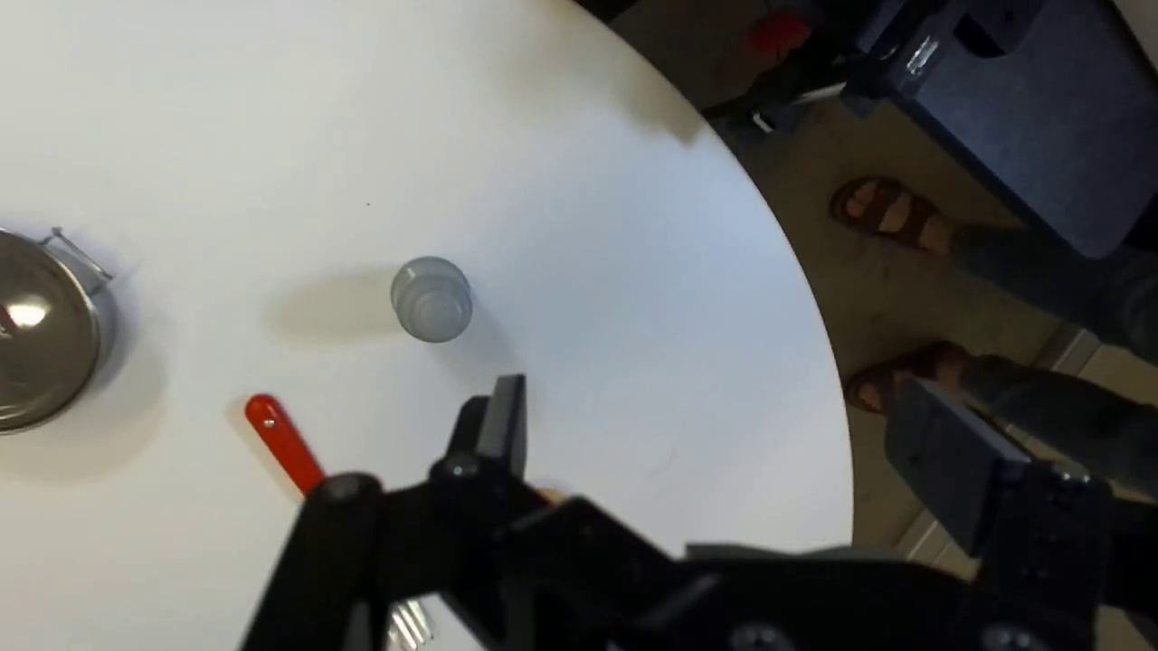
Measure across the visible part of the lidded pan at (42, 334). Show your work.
True size: about 9.6 cm
Edge pixels: (57, 228), (57, 414)
Apparent size = 414 - 228 = 186 px
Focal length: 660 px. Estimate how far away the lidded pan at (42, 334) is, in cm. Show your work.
Depth = focal length * true size / apparent size = 660 * 9.6 / 186 = 34.1 cm
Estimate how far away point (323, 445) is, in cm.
40.2
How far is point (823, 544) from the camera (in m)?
0.519
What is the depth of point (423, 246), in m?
0.391
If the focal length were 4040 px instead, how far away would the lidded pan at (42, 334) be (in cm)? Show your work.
Depth = focal length * true size / apparent size = 4040 * 9.6 / 186 = 208.5 cm
